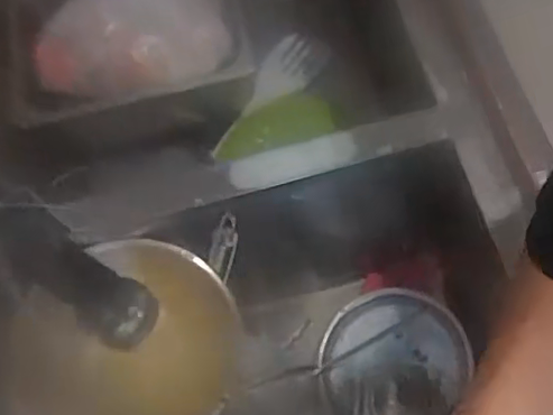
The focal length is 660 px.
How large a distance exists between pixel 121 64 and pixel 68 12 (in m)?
0.108

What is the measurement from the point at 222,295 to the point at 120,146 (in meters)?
0.412

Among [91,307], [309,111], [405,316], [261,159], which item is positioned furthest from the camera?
[309,111]

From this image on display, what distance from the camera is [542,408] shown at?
1.309ft

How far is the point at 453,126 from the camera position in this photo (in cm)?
62.4

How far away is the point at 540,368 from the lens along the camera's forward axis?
39.7cm

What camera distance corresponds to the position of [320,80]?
106.0cm

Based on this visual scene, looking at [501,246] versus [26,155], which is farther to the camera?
[26,155]

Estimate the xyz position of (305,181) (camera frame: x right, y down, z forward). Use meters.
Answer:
(0.029, -0.025, 0.639)

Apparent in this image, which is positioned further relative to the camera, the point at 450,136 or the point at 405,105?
the point at 405,105

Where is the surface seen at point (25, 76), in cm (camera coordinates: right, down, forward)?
(-33.5, -18.0, 95.8)

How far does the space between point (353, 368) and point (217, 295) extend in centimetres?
23.0

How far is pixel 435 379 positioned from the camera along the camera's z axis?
810mm

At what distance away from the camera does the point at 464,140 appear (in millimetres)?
618

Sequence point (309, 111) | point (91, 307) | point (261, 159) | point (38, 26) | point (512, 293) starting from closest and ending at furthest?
point (512, 293) < point (91, 307) < point (261, 159) < point (38, 26) < point (309, 111)

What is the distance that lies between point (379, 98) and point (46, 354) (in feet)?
2.266

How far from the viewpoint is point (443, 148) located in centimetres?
62.3

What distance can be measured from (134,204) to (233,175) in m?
0.094

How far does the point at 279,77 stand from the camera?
3.341 ft

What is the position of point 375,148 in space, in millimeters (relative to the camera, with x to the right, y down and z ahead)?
(95, -57, 631)

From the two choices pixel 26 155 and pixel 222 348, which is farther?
pixel 26 155

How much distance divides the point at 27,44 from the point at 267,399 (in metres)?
0.591

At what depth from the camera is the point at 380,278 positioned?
34.38 inches
